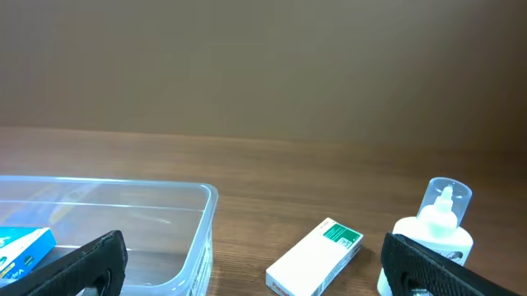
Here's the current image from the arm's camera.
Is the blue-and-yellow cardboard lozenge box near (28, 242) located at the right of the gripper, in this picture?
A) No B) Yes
A) No
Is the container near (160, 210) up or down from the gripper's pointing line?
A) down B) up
A) down
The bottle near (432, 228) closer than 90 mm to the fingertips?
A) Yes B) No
B) No
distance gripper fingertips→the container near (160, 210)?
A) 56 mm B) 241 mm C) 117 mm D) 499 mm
B) 241 mm
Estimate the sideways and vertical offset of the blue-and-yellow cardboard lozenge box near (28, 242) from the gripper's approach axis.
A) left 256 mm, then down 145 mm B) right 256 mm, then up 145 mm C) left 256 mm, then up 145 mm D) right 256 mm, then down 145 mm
A) left 256 mm, then down 145 mm
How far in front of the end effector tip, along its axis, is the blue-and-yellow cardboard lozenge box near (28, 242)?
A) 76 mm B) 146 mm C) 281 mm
B) 146 mm
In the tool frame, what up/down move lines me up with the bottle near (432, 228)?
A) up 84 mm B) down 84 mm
B) down 84 mm
